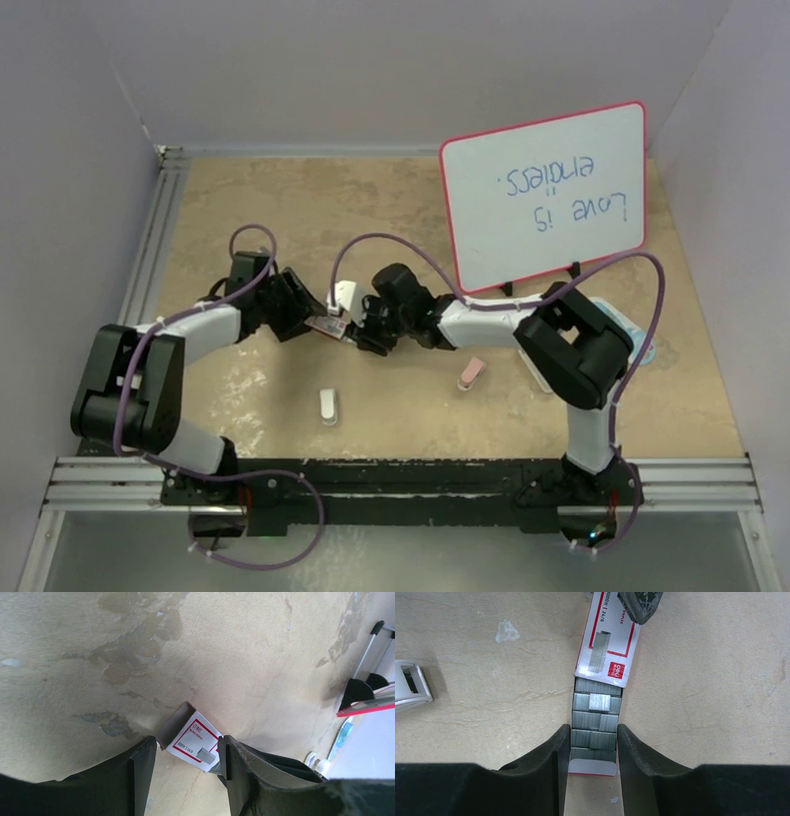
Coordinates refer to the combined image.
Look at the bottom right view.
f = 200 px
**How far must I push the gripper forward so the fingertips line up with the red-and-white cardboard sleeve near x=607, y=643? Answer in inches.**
Around 1.4 inches forward.

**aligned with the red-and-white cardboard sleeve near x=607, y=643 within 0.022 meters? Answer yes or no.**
no

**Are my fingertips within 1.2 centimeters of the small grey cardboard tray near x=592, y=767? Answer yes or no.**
no

